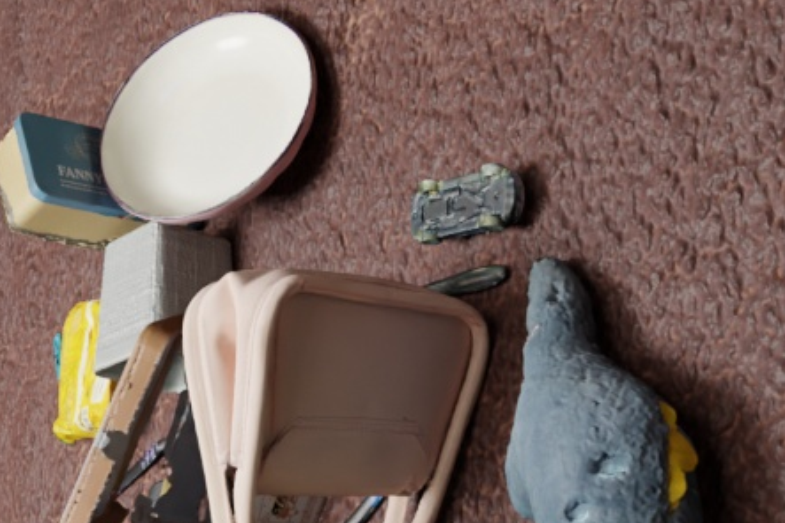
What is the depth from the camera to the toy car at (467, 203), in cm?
107.7
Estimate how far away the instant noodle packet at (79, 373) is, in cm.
141.8
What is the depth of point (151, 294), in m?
1.263
